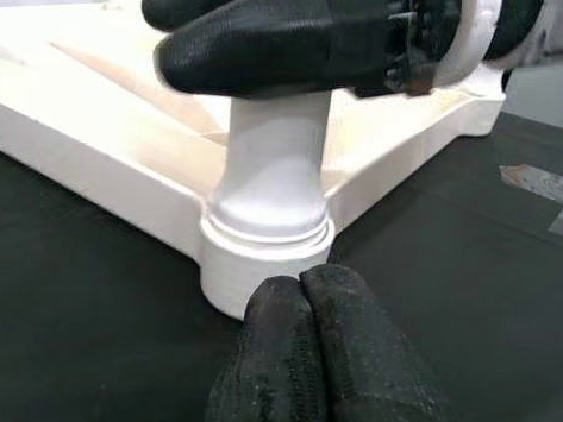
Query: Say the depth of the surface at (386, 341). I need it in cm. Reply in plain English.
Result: The distance between the lens and the surface at (386, 341) is 6.8 cm.
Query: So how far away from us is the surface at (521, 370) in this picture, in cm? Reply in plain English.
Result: The surface at (521, 370) has a depth from the camera of 20.7 cm.
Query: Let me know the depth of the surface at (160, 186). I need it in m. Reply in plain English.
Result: The surface at (160, 186) lies at roughly 0.217 m from the camera.
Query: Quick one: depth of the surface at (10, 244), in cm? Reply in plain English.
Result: The range from the camera to the surface at (10, 244) is 22.8 cm.
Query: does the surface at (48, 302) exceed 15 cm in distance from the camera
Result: Yes.
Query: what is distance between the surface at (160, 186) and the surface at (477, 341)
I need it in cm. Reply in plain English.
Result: Measured in 3D, the distance from the surface at (160, 186) to the surface at (477, 341) is 16.1 cm.
